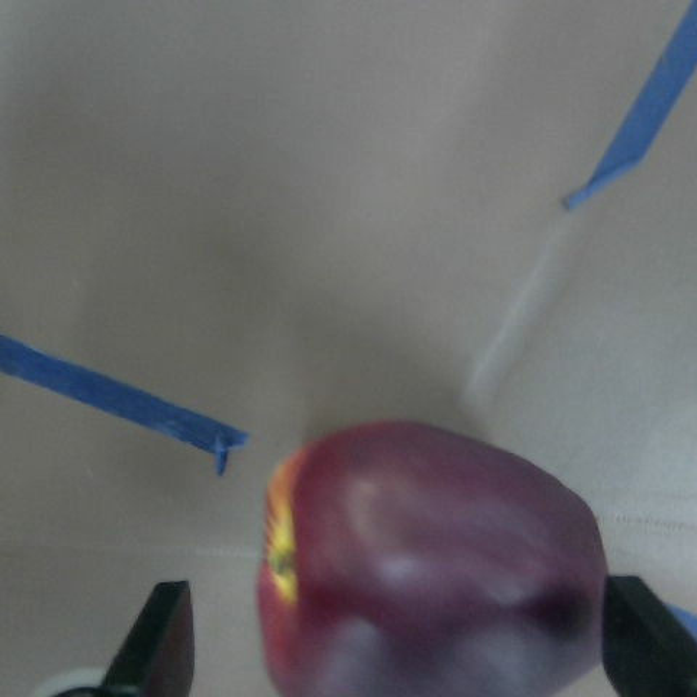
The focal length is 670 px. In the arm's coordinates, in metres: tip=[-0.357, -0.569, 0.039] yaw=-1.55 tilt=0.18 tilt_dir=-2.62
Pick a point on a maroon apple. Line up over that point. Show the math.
Maroon apple: pixel (431, 567)
Going straight down, the gripper lands at: (393, 592)
Offset right in the image ~ 0.008 m
Offset up in the image ~ 0.011 m
Image right, in the arm's axes = (cos(yaw), sin(yaw)) = (cos(-1.55), sin(-1.55)) = (0.021, -1.000)
Image up, in the arm's axes = (-sin(yaw), cos(yaw)) = (1.000, 0.021)
Move = offset right * image right + offset up * image up = 0.008 * (0.021, -1.000) + 0.011 * (1.000, 0.021) = (0.011, -0.008) m
New position = tip + move = (-0.357, -0.569) + (0.011, -0.008) = (-0.346, -0.577) m
Distance to move = sqrt(0.011**2 + (-0.008)**2) = 0.014 m
Lined up already (within 0.02 m)? 0.014 < 0.02, so yes
